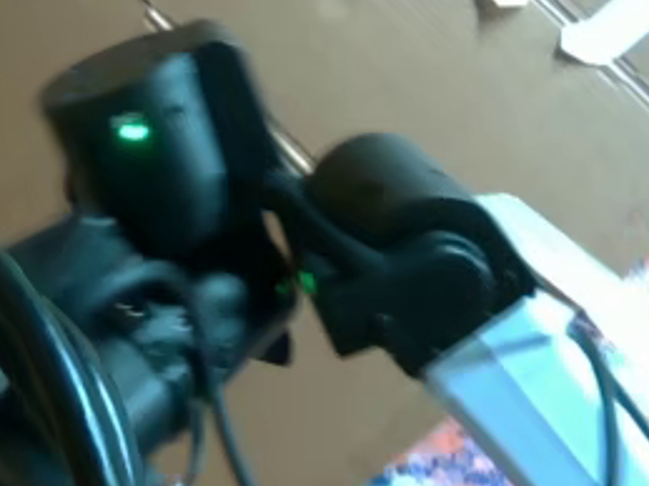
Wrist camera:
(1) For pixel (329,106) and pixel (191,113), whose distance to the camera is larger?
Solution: pixel (329,106)
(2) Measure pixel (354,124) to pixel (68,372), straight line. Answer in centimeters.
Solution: 91.1
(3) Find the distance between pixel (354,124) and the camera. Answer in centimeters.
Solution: 98.0
